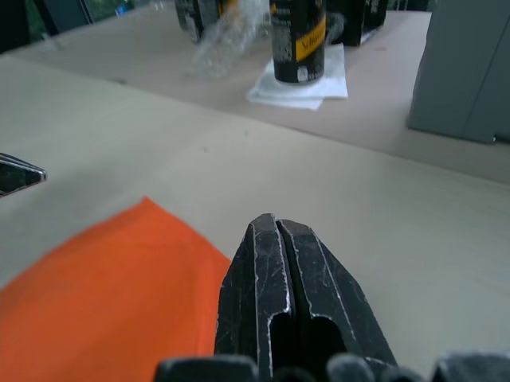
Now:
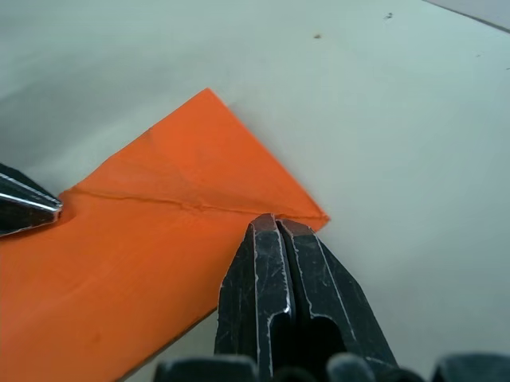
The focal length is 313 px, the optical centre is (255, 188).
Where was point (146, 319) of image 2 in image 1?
[115, 302]
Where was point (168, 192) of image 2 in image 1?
[125, 238]
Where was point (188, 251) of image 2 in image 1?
[138, 264]
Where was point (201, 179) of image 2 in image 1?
[144, 227]
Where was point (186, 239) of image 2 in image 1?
[137, 259]
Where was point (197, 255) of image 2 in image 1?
[144, 265]
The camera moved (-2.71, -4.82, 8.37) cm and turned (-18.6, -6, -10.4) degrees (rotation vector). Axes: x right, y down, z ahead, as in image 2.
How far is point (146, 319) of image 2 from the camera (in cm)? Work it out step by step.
Same point in image 1: (115, 302)
Lens distortion: small
Without the rotation = (115, 302) rotated by (18.6, 6, 10.4) degrees = (151, 172)
Disparity in y = 172 − 319 = -147 px
Pixels from centre = 172 − 188 = -16 px
Depth = (focal length × move down − pixels from centre × move ahead) ÷ disparity = (313 × (-4.82) − (-16) × 8.37) ÷ (-147) = (-1508.66 − (-133.92)) ÷ (-147) = -1374.74 ÷ (-147) = 9.4 cm
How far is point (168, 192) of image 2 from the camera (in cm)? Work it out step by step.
Same point in image 1: (125, 238)
Lens distortion: small
Without the rotation = (125, 238) rotated by (18.6, 6, 10.4) degrees = (163, 115)
Disparity in y = 115 − 192 = -77 px
Pixels from centre = 115 − 188 = -73 px
Depth = (focal length × move down − pixels from centre × move ahead) ÷ disparity = (313 × (-4.82) − (-73) × 8.37) ÷ (-77) = (-1508.66 − (-611.01)) ÷ (-77) = -897.65 ÷ (-77) = 11.7 cm
